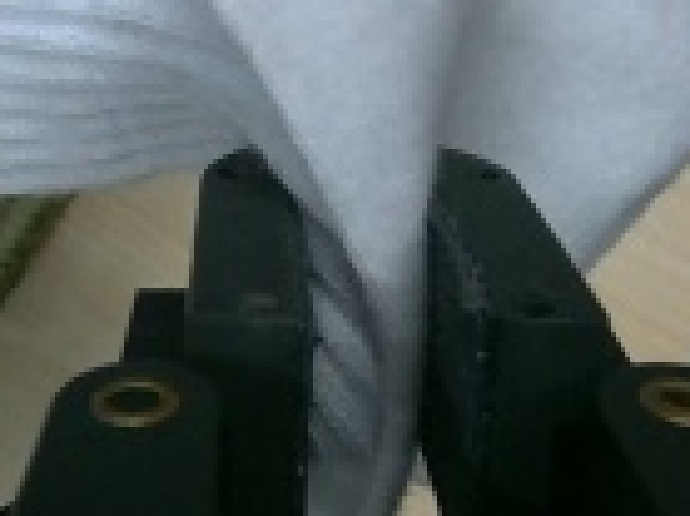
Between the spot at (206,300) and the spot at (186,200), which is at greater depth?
spot at (186,200)
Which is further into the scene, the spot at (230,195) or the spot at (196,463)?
spot at (230,195)
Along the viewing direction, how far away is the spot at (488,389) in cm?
8.0
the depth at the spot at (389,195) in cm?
9.4
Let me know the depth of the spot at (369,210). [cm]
9.4
